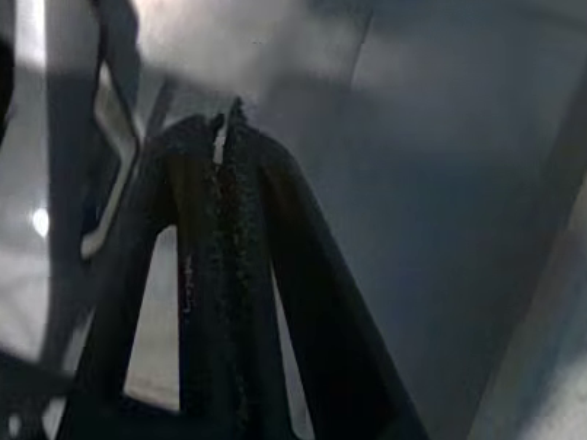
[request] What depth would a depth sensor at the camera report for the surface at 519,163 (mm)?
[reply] 423 millimeters
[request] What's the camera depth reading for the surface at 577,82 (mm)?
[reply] 409 millimeters
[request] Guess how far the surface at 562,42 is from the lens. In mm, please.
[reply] 401 millimeters
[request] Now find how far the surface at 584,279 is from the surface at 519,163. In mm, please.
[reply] 61 millimeters
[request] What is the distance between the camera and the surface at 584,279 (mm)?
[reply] 387 millimeters
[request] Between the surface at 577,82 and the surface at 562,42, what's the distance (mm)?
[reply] 19 millimeters
